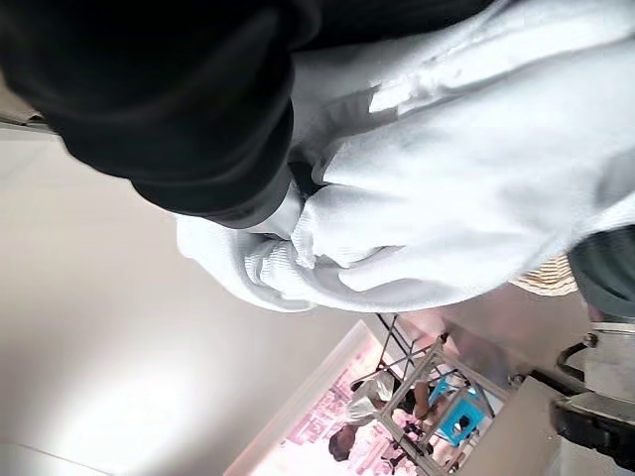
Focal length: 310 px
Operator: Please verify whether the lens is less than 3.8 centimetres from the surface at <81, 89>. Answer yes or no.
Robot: No.
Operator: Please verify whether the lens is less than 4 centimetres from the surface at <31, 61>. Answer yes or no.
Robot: No.
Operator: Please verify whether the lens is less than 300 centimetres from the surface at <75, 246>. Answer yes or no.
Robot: Yes.
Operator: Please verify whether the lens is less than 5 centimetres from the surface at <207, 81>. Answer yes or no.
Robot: No.
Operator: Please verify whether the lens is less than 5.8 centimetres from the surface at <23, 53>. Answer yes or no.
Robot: No.
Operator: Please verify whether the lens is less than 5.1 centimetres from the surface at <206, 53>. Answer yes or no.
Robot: No.
